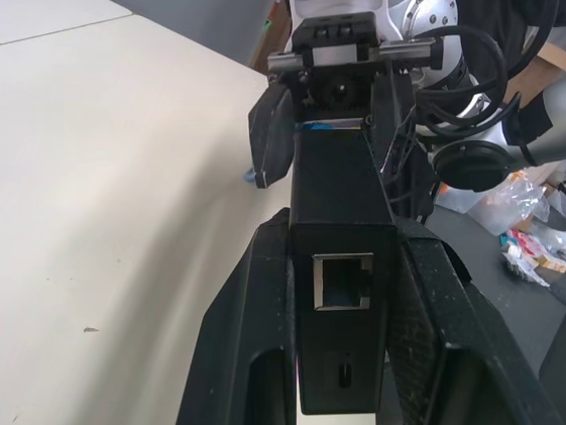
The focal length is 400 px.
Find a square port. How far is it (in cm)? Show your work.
Position in the image: (341, 275)
Endpoints: (314, 282), (372, 281)
Apparent size = sqrt((372 - 314)**2 + (282 - 281)**2) = 58 px
True size ~ 1.1 cm
Distance = focal length * true size / apparent size = 400 * 1.1 / 58 = 7.6 cm
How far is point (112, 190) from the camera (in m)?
0.269
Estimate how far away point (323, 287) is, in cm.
7.9
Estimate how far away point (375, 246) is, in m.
0.075
